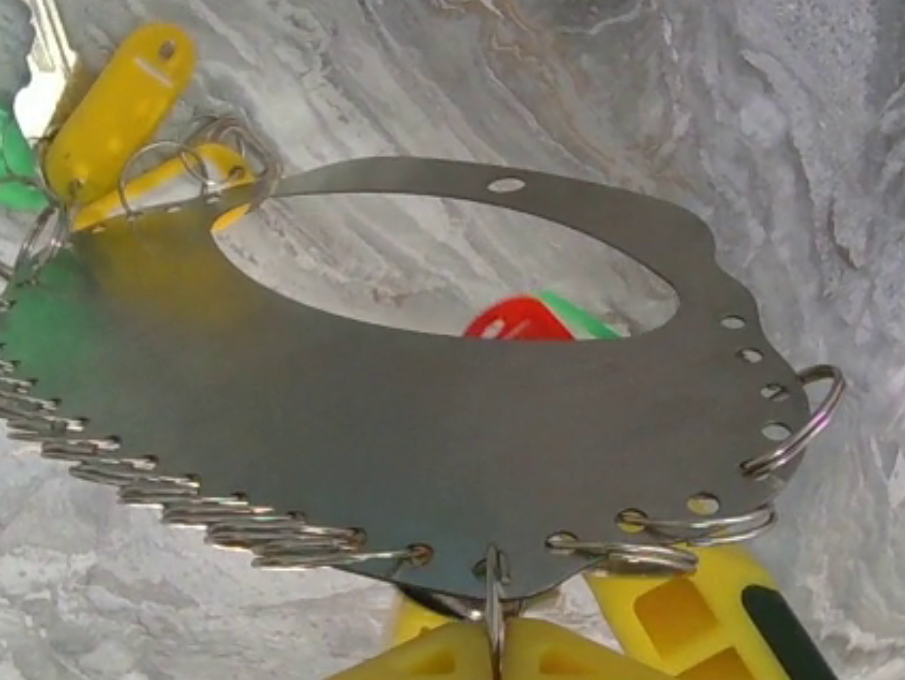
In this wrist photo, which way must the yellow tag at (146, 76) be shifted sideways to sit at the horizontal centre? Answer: Right
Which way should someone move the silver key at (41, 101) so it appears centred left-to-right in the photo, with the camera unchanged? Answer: Right
